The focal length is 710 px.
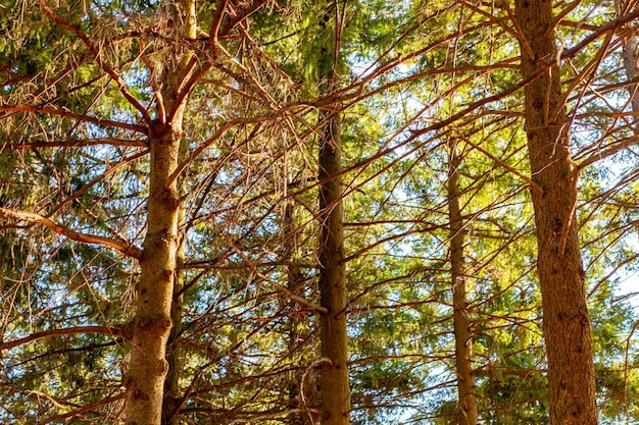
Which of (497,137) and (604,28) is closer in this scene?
(604,28)

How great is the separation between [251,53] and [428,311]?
18.9 feet

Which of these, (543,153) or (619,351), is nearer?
(543,153)

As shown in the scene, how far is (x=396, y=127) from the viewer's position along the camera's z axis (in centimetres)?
771

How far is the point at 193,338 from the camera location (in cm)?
680

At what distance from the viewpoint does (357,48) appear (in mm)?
7035

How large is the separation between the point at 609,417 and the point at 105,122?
7.17m

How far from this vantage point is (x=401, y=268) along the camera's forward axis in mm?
10242

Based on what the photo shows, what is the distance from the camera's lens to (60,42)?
5.34 meters

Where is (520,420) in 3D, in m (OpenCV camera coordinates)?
(2.53, 2.62, 8.99)

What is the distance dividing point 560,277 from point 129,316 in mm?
4932

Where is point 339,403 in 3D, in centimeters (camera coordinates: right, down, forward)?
(15, 148, 555)

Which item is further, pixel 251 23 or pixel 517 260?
pixel 517 260

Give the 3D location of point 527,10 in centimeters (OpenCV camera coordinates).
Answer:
(113, -110, 389)

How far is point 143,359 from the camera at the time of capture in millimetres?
3744

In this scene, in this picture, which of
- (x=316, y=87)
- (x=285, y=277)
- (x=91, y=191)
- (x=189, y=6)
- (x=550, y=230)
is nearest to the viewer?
(x=550, y=230)

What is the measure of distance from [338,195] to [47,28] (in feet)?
8.67

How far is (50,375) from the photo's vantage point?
7789 millimetres

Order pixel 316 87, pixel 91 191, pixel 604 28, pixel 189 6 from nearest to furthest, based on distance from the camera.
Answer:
pixel 604 28 < pixel 189 6 < pixel 316 87 < pixel 91 191

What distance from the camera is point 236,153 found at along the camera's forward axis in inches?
138

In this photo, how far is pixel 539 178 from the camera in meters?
3.60

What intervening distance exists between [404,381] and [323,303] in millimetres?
4533

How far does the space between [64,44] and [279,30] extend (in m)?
2.16
